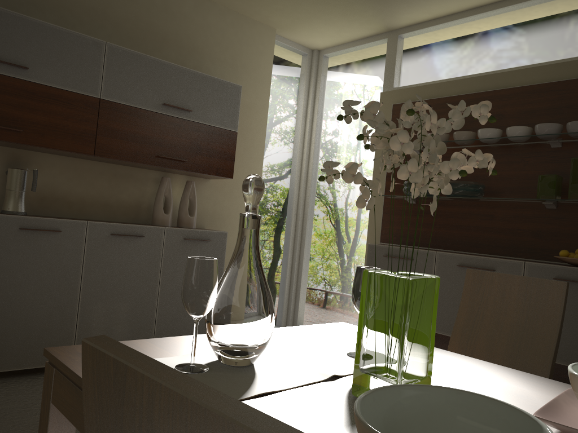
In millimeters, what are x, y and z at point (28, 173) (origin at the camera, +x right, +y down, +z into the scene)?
(-1692, -277, 3252)

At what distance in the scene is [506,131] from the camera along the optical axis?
3.40 m

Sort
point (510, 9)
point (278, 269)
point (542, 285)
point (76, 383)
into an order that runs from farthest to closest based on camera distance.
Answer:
point (278, 269), point (510, 9), point (542, 285), point (76, 383)

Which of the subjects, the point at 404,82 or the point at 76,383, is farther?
the point at 404,82

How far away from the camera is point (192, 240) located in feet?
12.9

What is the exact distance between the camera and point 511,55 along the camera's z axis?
3770 millimetres

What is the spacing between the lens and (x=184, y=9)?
164 inches

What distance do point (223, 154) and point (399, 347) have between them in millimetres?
3343

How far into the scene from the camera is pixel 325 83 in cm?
522

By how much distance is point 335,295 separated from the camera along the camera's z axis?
4872 millimetres

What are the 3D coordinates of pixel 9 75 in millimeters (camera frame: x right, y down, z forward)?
(-1687, -853, 3019)

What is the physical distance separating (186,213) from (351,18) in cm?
224

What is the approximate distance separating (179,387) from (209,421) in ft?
0.11

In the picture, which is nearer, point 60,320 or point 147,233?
point 60,320

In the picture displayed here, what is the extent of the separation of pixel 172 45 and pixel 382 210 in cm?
224

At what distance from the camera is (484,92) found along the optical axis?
3.74m

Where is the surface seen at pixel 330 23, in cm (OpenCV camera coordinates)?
(38, -177, 459)

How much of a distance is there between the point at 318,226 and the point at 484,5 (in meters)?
2.46

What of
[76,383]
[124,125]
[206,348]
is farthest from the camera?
[124,125]

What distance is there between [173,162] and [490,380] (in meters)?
3.03

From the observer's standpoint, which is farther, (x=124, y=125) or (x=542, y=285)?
(x=124, y=125)

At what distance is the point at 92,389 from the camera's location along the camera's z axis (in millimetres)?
352

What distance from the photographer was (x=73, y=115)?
328 centimetres
